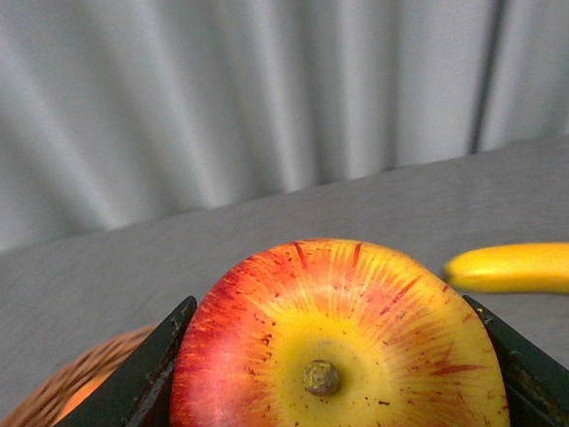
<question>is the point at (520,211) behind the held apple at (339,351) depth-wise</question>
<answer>Yep</answer>
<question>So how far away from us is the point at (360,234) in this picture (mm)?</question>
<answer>423 mm</answer>
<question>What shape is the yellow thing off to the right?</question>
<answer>It's long and narrow with a rounded end, though it's cut off by the frame.</answer>
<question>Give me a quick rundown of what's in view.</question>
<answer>A red and yellow fruit, likely an apple, sits up close between two dark gripper fingers. Behind it is a grey surface with a yellow elongated object on the right and part of a brown woven basket holding something orange at lower left. A light grey curtain hangs across the background.</answer>
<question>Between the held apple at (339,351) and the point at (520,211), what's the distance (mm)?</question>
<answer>417 mm</answer>
